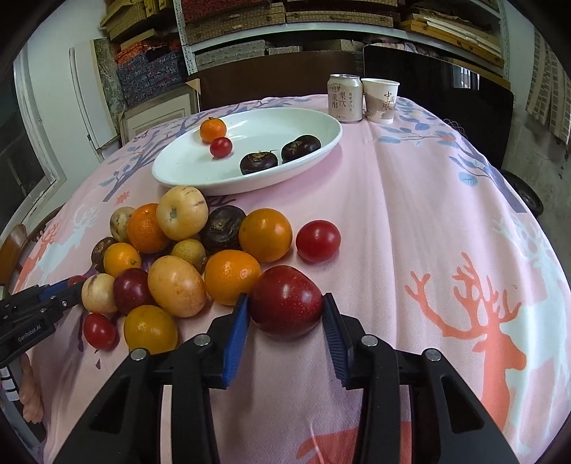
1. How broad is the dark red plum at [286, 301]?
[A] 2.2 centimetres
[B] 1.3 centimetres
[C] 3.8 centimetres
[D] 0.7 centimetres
C
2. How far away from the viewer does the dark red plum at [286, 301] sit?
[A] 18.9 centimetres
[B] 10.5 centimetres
B
